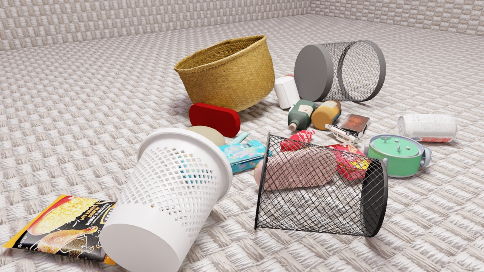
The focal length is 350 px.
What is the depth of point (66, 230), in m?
0.65
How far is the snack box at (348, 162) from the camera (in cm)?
85.0
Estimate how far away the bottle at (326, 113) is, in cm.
110.4
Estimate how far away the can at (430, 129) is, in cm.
97.4
